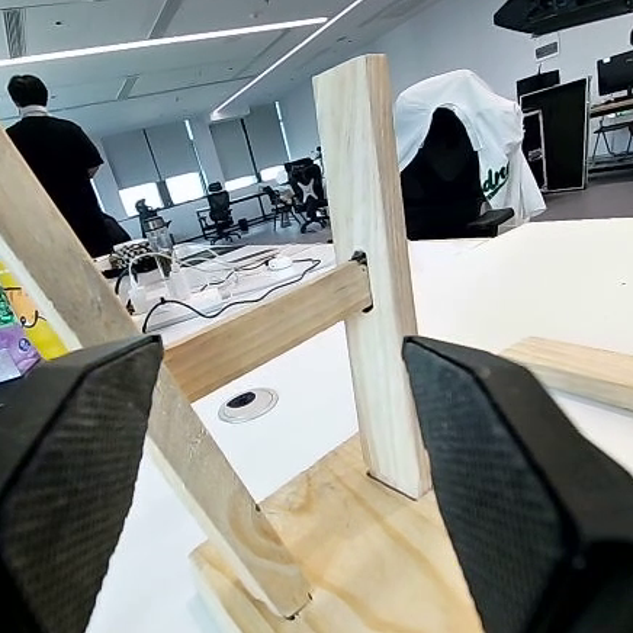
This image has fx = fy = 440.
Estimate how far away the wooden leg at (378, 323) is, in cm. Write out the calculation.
Actual size ~ 20.8 cm
Endpoints: (350, 63), (397, 489)
Size in the image = sqrt((397 - 350)**2 + (489 - 63)**2) = 429 px
Depth = focal length * actual size / size in the image = 440 * 20.8 / 429 = 21.3 cm
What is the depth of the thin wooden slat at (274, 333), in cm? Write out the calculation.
Actual size ~ 2.3 cm
Endpoints: (259, 305), (284, 351)
Size in the image = sqrt((284 - 259)**2 + (351 - 305)**2) = 52 px
Depth = focal length * actual size / size in the image = 440 * 2.3 / 52 = 19.5 cm
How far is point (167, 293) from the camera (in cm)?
88.1
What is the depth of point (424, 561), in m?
0.187
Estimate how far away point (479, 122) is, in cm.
151.8
